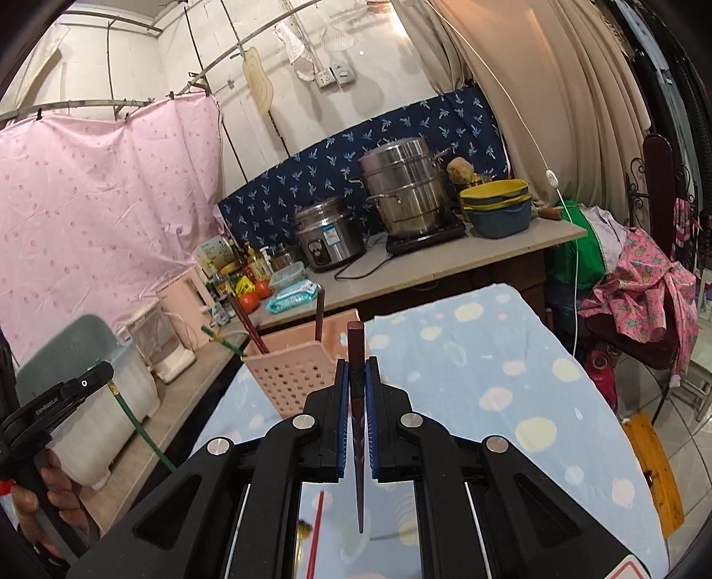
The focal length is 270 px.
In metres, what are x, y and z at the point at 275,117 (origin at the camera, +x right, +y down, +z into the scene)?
(-0.430, -0.947, 1.161)

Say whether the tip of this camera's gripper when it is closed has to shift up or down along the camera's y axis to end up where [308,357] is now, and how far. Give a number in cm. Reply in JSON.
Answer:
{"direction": "down", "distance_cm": 4.3}

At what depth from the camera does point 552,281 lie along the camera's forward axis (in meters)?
0.796

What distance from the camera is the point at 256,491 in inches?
1.92

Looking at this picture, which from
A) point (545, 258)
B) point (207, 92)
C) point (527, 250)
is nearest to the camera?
point (527, 250)

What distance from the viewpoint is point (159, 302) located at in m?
0.720

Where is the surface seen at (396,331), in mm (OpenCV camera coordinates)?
(81, 67, 576)

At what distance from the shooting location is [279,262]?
126.0cm

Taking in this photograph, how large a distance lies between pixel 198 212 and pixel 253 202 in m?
0.295

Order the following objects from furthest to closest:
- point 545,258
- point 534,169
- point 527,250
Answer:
point 534,169 → point 545,258 → point 527,250

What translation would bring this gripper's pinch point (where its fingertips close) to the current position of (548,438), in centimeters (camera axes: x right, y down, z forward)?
(22.2, 12.6, 10.7)

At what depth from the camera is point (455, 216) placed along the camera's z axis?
95.0 cm

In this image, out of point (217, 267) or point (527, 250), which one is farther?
point (217, 267)

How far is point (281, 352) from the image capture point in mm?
367

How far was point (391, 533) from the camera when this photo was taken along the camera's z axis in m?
0.216

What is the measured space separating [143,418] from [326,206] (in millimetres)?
935

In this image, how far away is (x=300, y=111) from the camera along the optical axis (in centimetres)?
113.7

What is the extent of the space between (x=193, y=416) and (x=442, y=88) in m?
1.550

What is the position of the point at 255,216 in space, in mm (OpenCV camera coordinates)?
(-540, -437, 1335)

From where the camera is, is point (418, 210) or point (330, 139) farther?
point (330, 139)

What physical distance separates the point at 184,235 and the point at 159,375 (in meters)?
0.725

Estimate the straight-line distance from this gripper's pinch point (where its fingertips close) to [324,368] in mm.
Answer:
258

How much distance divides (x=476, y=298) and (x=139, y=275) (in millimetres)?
1112

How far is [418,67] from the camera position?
3.155ft

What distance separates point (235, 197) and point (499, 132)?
1.314m

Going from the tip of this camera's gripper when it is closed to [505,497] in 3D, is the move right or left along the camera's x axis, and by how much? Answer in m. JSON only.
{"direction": "right", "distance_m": 0.033}

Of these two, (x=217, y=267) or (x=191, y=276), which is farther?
(x=217, y=267)
